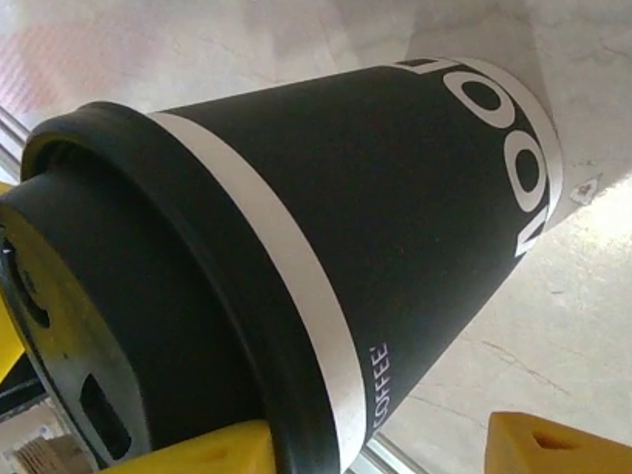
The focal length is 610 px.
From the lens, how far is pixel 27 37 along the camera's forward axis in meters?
0.394

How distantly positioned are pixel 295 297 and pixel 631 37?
10.2 cm

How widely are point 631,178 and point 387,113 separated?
2.74 inches

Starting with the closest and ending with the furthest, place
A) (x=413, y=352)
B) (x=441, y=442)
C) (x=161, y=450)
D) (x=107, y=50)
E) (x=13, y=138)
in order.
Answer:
(x=161, y=450) → (x=413, y=352) → (x=441, y=442) → (x=107, y=50) → (x=13, y=138)

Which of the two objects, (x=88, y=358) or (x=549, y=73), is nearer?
(x=88, y=358)

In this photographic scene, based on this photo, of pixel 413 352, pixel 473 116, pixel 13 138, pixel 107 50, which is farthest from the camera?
pixel 13 138

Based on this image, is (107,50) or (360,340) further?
(107,50)

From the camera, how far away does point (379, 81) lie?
135 millimetres

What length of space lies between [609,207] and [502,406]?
0.307 ft

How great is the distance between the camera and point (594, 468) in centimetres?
7.0

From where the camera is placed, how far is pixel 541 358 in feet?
0.632

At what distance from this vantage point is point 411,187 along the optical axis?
0.113 metres

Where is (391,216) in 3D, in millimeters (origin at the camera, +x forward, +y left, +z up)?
(107, -14, 4)

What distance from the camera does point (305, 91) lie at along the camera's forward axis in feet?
0.410

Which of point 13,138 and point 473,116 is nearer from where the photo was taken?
point 473,116

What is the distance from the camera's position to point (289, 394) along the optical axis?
87 mm

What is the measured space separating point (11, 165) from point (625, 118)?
0.514 metres

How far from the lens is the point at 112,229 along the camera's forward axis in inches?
3.59

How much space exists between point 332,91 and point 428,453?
7.47 inches

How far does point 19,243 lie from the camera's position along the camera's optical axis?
10.3cm

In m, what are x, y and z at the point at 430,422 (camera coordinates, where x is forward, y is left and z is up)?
(0.252, -0.048, -0.077)

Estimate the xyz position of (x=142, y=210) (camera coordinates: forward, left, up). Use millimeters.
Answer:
(93, 26, 4)

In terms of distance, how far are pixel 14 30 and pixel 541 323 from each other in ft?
1.239
